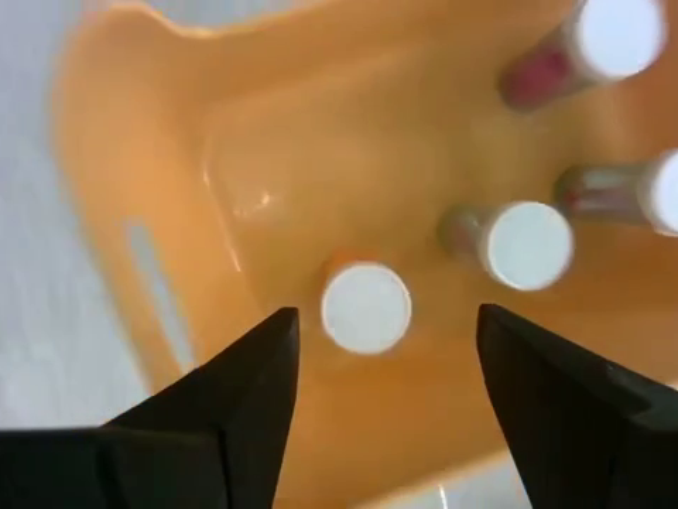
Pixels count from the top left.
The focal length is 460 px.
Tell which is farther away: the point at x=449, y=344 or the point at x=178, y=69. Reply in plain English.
Of the point at x=449, y=344 and the point at x=178, y=69, the more distant from the viewpoint is the point at x=449, y=344.
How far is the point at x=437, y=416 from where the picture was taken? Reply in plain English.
Seen from the camera, the point at x=437, y=416 lies at a depth of 15.3 cm.
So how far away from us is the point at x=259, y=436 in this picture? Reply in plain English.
The point at x=259, y=436 is at a depth of 7.4 cm.
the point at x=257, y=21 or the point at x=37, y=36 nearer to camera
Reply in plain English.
Weighing the point at x=257, y=21 against the point at x=37, y=36 for camera distance, the nearer is the point at x=257, y=21.
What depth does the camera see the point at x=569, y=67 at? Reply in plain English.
In this image, the depth of the point at x=569, y=67 is roughly 13.9 cm.
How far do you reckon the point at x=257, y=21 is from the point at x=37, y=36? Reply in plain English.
The point at x=37, y=36 lies at a distance from the point at x=257, y=21 of about 10.3 cm.
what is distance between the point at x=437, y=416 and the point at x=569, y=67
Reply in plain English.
A string stretched from the point at x=437, y=416 to the point at x=569, y=67 would measure 11.8 cm.
